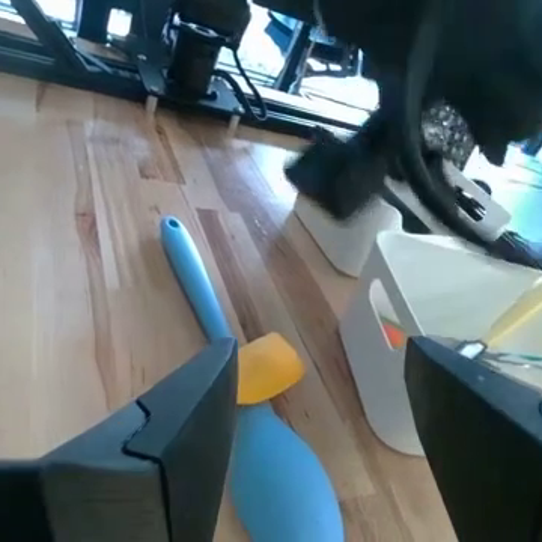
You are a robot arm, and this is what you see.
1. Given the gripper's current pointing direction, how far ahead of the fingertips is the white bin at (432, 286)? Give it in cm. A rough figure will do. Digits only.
27
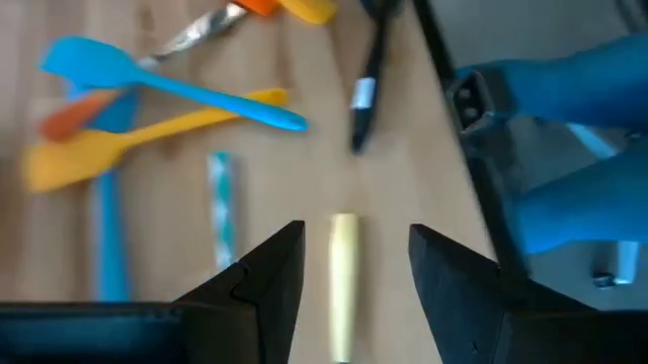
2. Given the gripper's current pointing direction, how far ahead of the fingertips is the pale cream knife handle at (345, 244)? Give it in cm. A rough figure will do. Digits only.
13
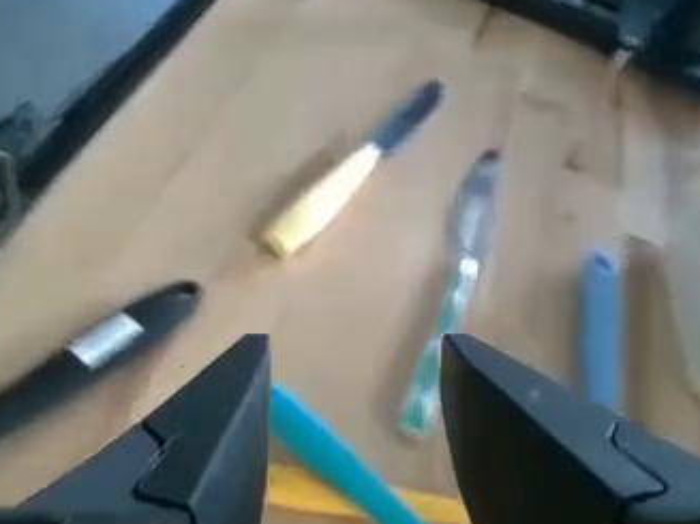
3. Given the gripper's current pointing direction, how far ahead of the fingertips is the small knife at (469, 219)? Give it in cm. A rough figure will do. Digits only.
30
